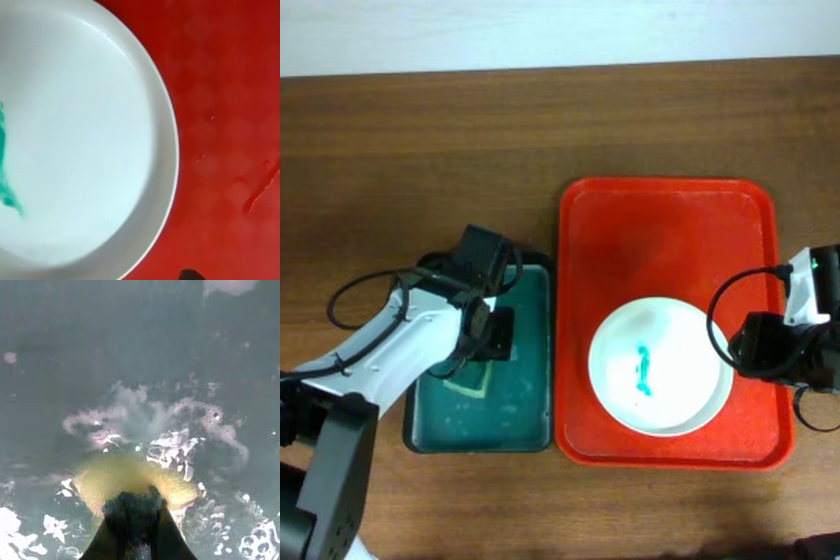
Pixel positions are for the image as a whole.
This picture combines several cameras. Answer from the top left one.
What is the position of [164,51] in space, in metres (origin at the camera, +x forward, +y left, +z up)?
(0.226, -0.012, 0.048)

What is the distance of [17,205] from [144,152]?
9.0 centimetres

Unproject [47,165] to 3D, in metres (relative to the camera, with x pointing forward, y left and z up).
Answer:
(0.247, 0.057, -0.016)

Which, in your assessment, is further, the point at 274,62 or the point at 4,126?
the point at 4,126

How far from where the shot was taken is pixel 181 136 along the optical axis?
9.11 inches

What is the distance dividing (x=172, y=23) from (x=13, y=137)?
11.6 centimetres

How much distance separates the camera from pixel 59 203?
0.249 metres

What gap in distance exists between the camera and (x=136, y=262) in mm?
237

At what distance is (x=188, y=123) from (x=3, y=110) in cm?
11.2

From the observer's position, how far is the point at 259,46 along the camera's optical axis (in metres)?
0.217

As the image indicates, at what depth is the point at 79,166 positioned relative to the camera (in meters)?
0.243

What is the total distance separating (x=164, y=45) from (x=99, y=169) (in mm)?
79

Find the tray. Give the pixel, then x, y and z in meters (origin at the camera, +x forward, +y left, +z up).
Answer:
(236, 62), at (0.221, -0.049, 0.040)

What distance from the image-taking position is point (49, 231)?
0.253 m

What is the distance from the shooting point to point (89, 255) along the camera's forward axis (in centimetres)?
25.0

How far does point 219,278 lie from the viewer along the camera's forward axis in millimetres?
238
